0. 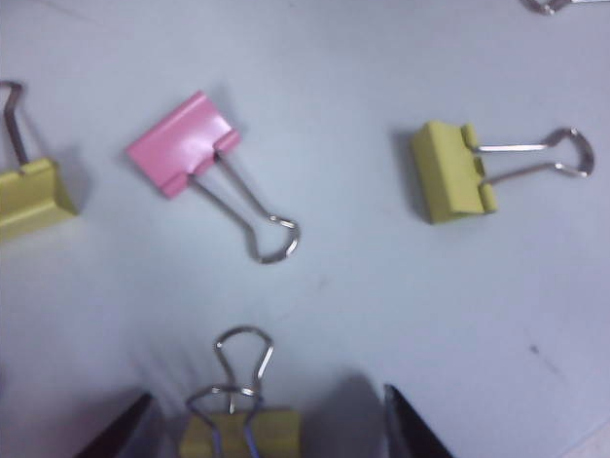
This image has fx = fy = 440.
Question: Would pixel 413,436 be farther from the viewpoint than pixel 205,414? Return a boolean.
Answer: False

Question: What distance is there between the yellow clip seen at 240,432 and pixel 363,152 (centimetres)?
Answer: 7 centimetres

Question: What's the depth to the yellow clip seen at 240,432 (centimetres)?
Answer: Its depth is about 10 centimetres.

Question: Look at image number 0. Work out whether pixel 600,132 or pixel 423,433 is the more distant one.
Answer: It's pixel 600,132.

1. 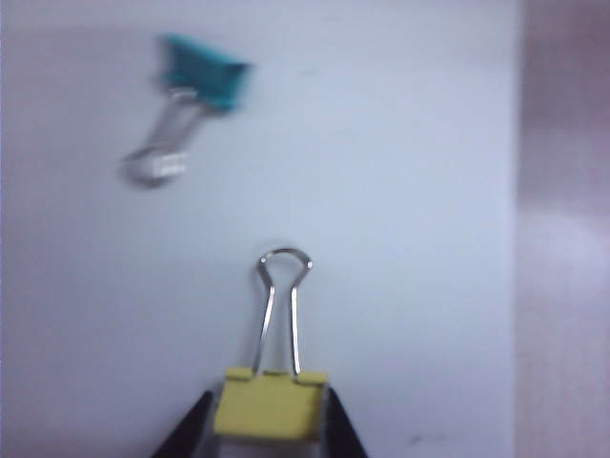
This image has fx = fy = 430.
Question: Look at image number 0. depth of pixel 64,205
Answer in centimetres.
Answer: I'd estimate 11 centimetres.

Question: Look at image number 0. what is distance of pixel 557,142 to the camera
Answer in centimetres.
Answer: I'd say 12 centimetres.

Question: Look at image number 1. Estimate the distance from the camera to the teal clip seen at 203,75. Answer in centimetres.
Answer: The teal clip seen at 203,75 sits about 13 centimetres away.

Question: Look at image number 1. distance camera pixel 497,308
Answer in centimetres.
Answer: Roughly 11 centimetres.

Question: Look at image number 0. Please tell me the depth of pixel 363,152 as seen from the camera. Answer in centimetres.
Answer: 12 centimetres from the camera.

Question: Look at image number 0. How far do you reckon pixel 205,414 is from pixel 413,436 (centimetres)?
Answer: About 5 centimetres.

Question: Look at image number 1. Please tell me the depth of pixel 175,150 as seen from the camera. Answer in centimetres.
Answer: Its depth is about 13 centimetres.

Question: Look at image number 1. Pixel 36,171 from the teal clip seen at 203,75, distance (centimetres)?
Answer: Close to 6 centimetres.

